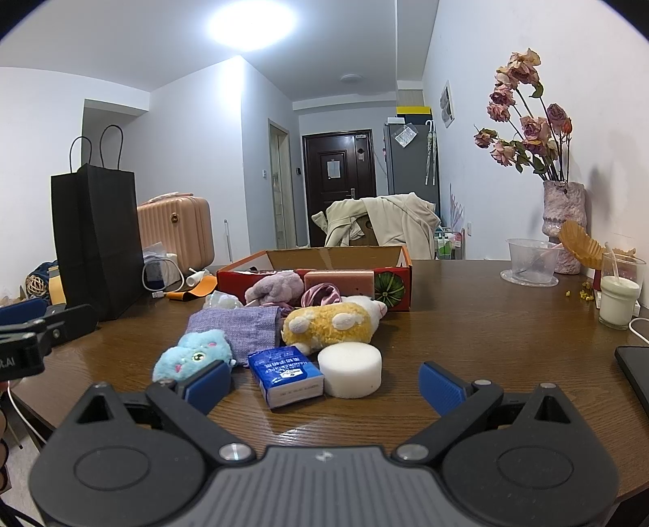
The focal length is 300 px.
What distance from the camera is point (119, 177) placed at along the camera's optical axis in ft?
1.84

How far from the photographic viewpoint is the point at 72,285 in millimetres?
457

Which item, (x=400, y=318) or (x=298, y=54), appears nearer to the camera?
(x=400, y=318)

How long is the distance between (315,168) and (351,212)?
3.86 m

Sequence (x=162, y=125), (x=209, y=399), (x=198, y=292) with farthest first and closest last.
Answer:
(x=162, y=125) > (x=198, y=292) > (x=209, y=399)

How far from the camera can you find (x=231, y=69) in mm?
2488

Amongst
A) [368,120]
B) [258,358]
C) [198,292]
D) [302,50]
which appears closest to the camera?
[258,358]

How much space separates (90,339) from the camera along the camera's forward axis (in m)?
0.41

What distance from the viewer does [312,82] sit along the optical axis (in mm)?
3476

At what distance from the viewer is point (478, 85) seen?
1214 millimetres

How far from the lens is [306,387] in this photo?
25.9cm

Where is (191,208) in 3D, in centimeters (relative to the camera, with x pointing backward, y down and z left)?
(-78.4, -24.1, 38.7)

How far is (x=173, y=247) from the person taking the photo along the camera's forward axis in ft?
2.56

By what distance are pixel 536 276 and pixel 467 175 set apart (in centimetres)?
159.1

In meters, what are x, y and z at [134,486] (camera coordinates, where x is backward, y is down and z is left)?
(-0.037, 0.035, 0.034)

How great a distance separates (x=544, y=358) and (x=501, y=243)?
4.020 ft

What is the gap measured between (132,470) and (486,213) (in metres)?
1.79

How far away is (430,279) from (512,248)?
0.676ft

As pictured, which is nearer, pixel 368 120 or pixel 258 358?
pixel 258 358

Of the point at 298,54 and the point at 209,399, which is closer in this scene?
the point at 209,399

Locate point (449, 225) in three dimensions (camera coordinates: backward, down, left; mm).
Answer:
(-2544, -611, -1127)

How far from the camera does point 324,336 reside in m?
0.33

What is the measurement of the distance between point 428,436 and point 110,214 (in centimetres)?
70.6
